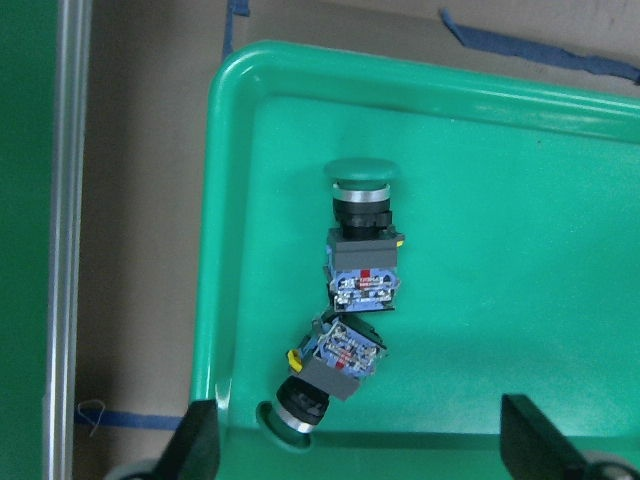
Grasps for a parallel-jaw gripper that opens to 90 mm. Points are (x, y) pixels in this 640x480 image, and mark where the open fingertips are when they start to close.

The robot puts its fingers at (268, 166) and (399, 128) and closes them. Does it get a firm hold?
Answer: No

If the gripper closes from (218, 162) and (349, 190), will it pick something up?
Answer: No

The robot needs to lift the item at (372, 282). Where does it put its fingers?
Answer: [[305, 233], [414, 228]]

